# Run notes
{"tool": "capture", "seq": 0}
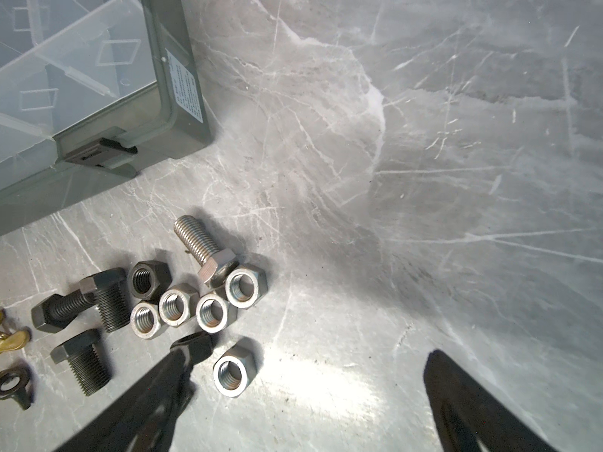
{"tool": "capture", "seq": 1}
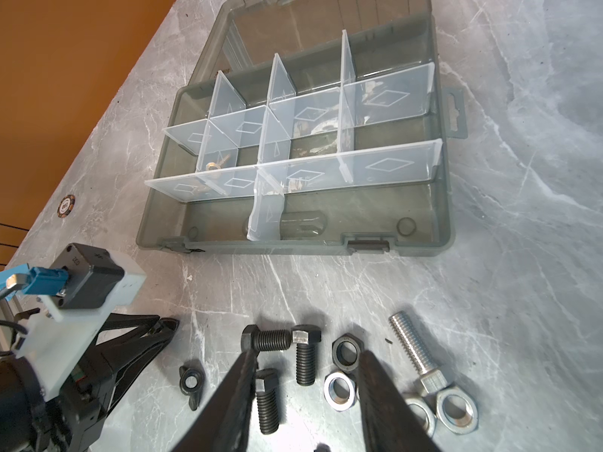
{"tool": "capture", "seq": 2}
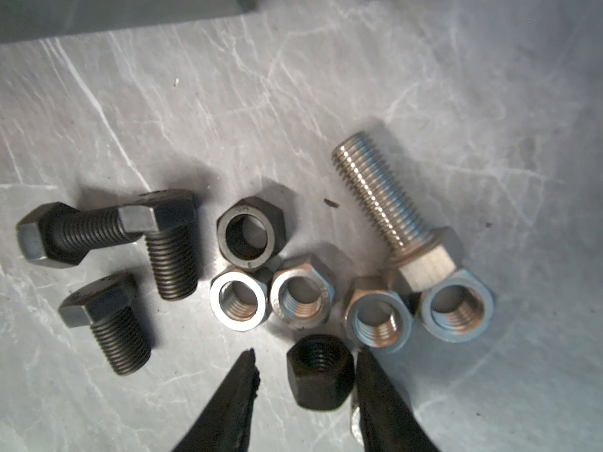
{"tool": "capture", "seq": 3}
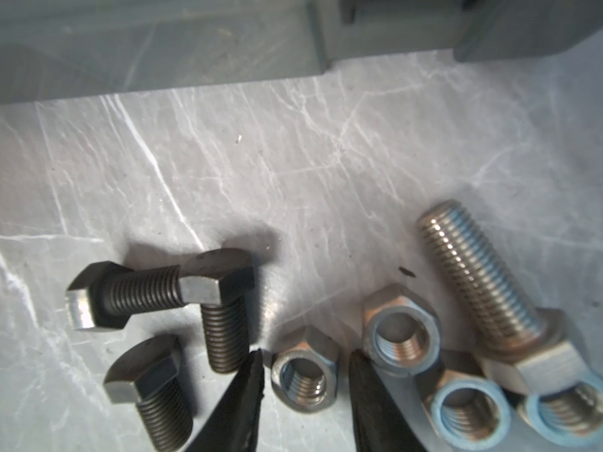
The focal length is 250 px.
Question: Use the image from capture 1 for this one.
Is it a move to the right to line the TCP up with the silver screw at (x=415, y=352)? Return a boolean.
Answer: True

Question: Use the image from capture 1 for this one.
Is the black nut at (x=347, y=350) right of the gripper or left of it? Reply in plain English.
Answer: Relative to my fingers, the black nut at (x=347, y=350) is on my right.

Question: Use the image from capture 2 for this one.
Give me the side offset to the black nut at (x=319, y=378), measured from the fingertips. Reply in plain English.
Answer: Measured left/right from the fingertips, the black nut at (x=319, y=378) sits 6 mm right.

